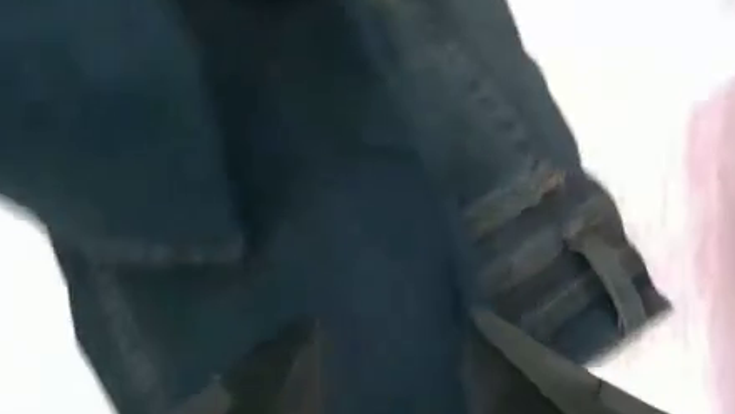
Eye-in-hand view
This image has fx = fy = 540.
Prompt: Tell me how far into the scene the trousers @ x=351, y=191 sits, measured from the camera. In m, please.
Response: The trousers @ x=351, y=191 is at a depth of 0.27 meters.

Prompt: Tell me how far into the scene the surface at x=313, y=64 sits, measured from the camera. In m, please.
Response: The surface at x=313, y=64 is at a depth of 0.28 meters.

Prompt: Tell me how far into the scene the surface at x=202, y=151 sits, measured from the camera. In m, please.
Response: The surface at x=202, y=151 is at a depth of 0.25 meters.

